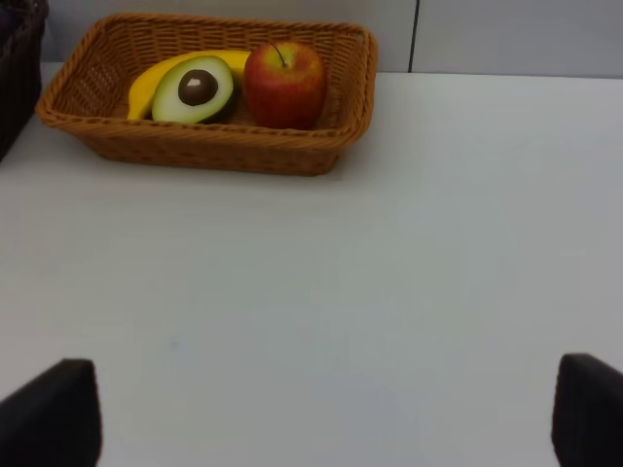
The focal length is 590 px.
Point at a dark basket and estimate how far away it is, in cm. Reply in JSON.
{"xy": [18, 68], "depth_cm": 55.8}
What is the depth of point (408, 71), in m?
0.705
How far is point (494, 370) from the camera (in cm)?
43.8
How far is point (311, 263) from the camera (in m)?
0.502
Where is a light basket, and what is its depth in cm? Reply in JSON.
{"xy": [209, 146], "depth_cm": 53.8}
